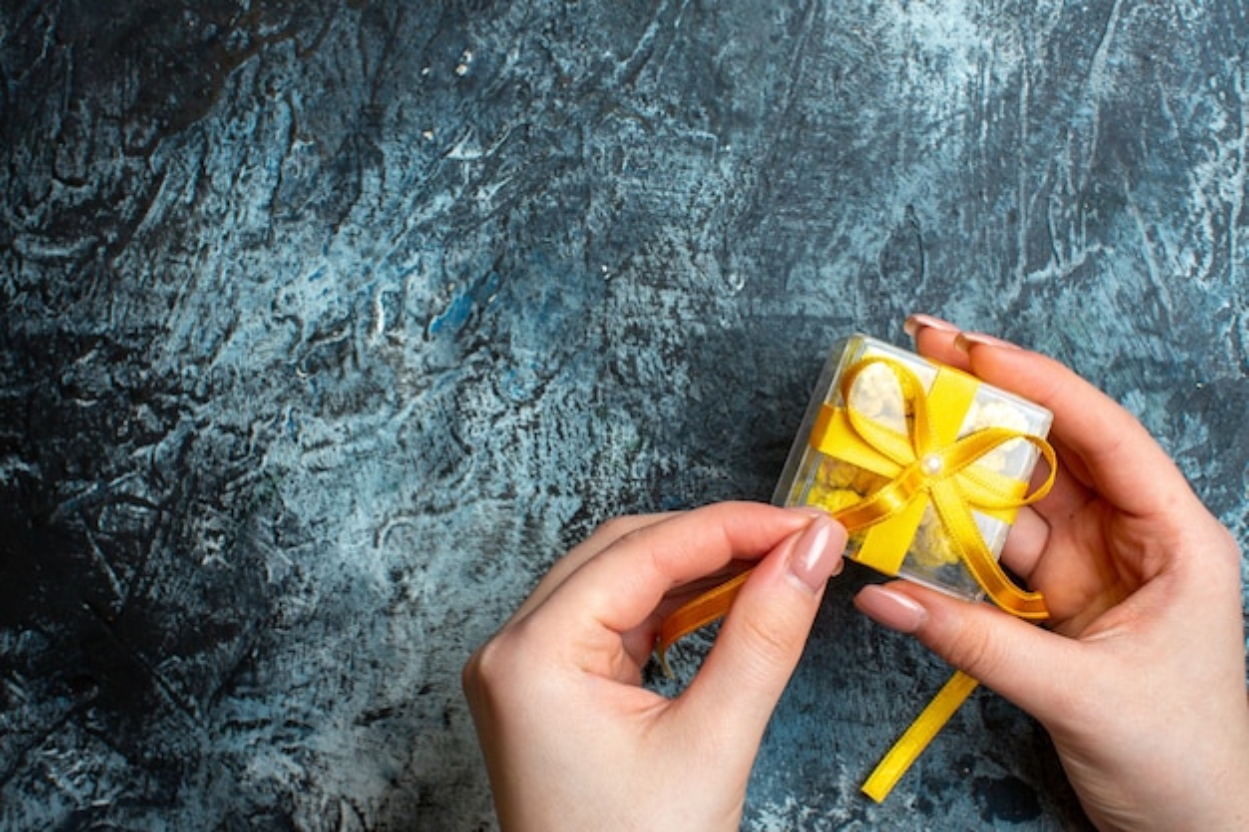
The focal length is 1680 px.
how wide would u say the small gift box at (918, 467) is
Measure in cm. 5.0 centimeters
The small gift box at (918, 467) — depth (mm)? 370 millimeters
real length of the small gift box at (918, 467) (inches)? 2.8 inches
